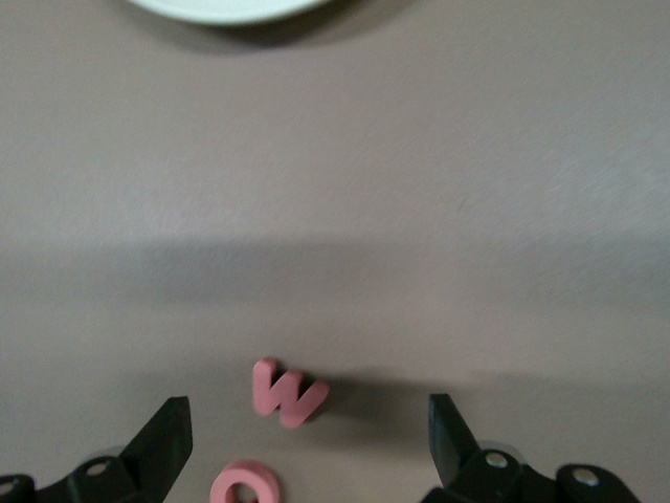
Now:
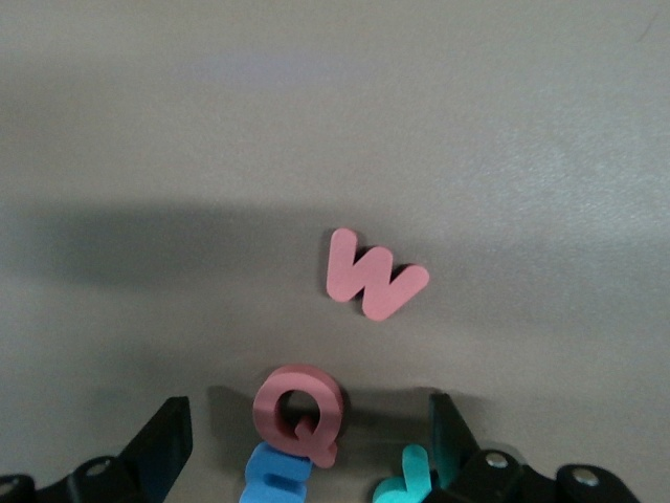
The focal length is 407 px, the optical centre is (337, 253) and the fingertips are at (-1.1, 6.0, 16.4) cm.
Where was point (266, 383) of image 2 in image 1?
[218, 477]
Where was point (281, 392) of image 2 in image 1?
[229, 484]
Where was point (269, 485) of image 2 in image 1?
out of view
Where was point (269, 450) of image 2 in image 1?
out of view
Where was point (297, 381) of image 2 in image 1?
[241, 476]
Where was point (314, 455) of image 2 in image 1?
out of view
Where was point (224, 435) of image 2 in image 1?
out of view
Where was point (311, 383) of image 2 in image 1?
[251, 477]
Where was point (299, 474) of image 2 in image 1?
out of view
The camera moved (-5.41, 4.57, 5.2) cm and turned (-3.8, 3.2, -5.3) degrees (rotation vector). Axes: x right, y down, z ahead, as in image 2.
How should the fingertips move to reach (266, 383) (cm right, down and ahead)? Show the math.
In image 1: (218, 477)
Lens distortion: small
Without the rotation = (218, 477) rotated by (3.8, -3.2, 5.3) degrees = (178, 434)
Shift in x = 178 - 266 = -88 px
Pixels from centre = 178 - 337 = -159 px
Depth = (focal length · move right - pixels from centre · move ahead) / shift = (407 · (-5.41) - (-159) · 5.2) / (-88) = (-2201.87 - (-826.8)) / (-88) = -1375.07 / (-88) = 15.6 cm
Right of the camera = (x - centre x) · depth / focal length = (266 - 337) · 15.6 / 407 = -2.7 cm
Down from the camera = (y - centre y) · depth / focal length = (383 - 253) · 15.6 / 407 = 5.0 cm
From the fingertips = (right, down, depth) - fingertips = (-2.7, 5.0, 15.6) - (-1.1, 6.0, 16.4) = (-1.6, -1.0, -0.8) cm
Between the fingers? maybe
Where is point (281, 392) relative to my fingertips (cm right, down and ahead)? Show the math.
In image 1: (229, 484)
Lens distortion: small
Without the rotation = (229, 484) rotated by (3.8, -3.2, 5.3) degrees = (189, 442)
Shift in x = 189 - 281 = -92 px
Pixels from centre = 189 - 337 = -148 px
Depth = (focal length · move right - pixels from centre · move ahead) / shift = (407 · (-5.41) - (-148) · 5.2) / (-92) = (-2201.87 - (-769.6)) / (-92) = -1432.27 / (-92) = 15.6 cm
Right of the camera = (x - centre x) · depth / focal length = (281 - 337) · 15.6 / 407 = -2.1 cm
Down from the camera = (y - centre y) · depth / focal length = (392 - 253) · 15.6 / 407 = 5.3 cm
From the fingertips = (right, down, depth) - fingertips = (-2.1, 5.3, 15.6) - (-1.1, 6.0, 16.4) = (-1.0, -0.7, -0.8) cm
Between the fingers? yes
